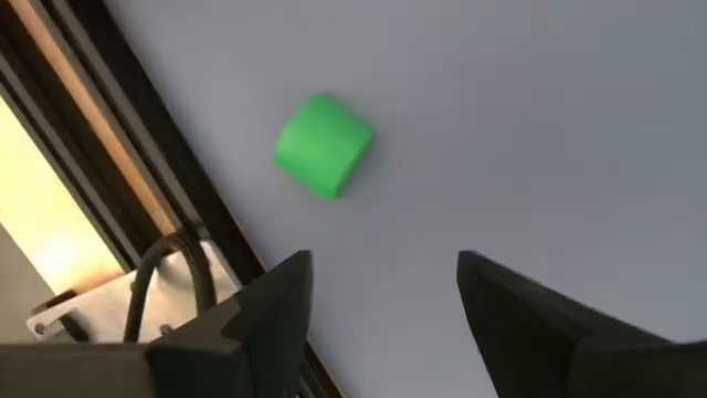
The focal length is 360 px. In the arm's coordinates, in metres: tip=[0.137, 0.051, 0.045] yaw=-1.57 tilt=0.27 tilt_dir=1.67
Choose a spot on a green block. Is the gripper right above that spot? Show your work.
Green block: pixel (322, 144)
Where the gripper would land: (413, 199)
Error right in the image: about -0.039 m
Error up in the image: about 0.025 m
Image right, in the arm's axes = (cos(yaw), sin(yaw)) = (cos(-1.57), sin(-1.57)) = (0.001, -1.000)
Image up, in the arm's axes = (-sin(yaw), cos(yaw)) = (1.000, 0.001)
Move = error right * image right + error up * image up = -0.039 * (0.001, -1.000) + 0.025 * (1.000, 0.001) = (0.025, 0.039) m
Target = tip + move = (0.137, 0.051) + (0.025, 0.039) = (0.162, 0.090) m
Distance to move = sqrt(0.025^2 + 0.039^2) = 0.046 m
Lined up (within 0.02 m)? 0.046 >= 0.02, so no
